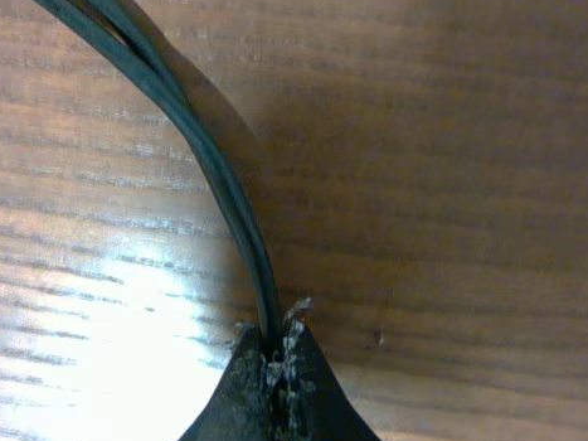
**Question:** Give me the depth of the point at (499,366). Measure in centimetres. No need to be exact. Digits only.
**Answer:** 10

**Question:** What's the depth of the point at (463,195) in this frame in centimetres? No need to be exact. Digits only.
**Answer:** 9

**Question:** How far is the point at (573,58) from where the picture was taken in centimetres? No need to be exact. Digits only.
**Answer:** 9

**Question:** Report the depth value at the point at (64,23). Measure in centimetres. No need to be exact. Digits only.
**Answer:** 8

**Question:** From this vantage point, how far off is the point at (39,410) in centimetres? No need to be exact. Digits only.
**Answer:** 10

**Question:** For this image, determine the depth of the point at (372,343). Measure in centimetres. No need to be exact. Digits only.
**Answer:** 10

